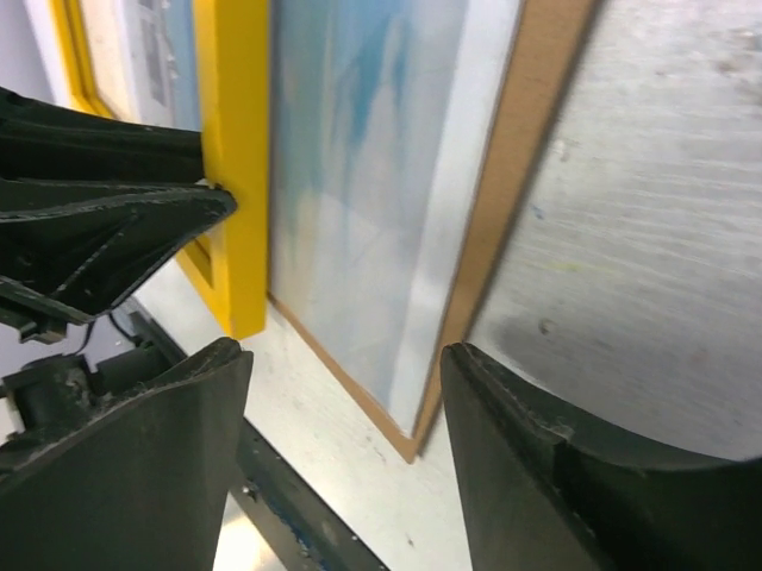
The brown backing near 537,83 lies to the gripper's right.
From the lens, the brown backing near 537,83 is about 12 centimetres away.
